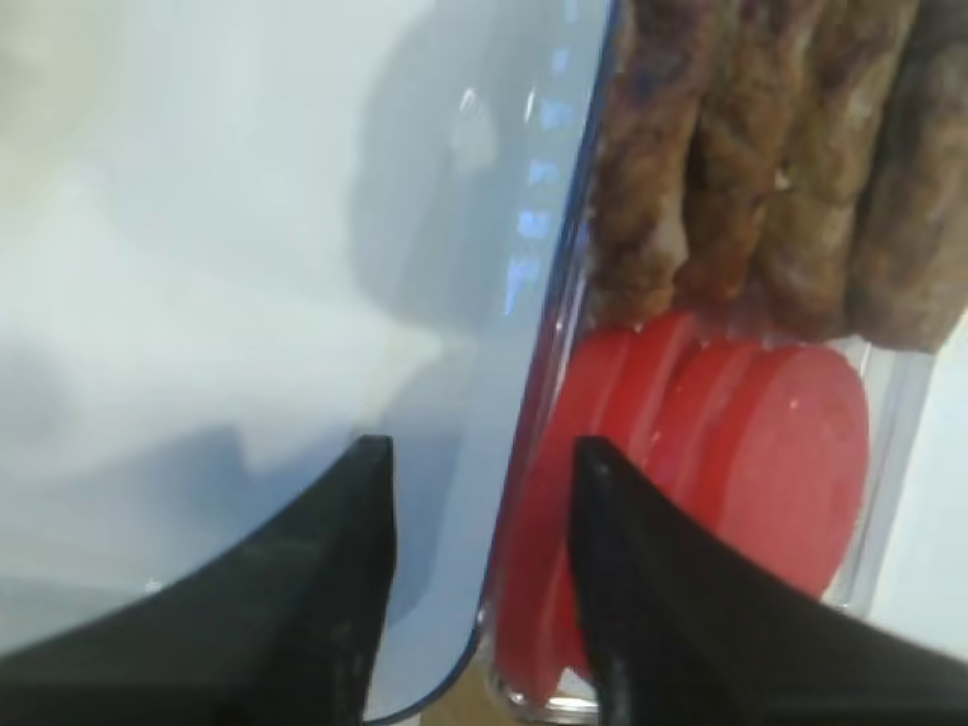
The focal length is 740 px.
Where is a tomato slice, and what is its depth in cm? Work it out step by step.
Position in the image: (530, 642)
Edges: (515, 690), (590, 336)
Size in the image = √((590 − 515)² + (690 − 336)²) = 362 px
Real size ≈ 7.1 cm
Depth = focal length × real size ÷ size in the image = 740 × 7.1 ÷ 362 = 14.5 cm
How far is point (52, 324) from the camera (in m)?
0.172
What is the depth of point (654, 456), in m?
0.144
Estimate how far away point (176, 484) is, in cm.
18.1
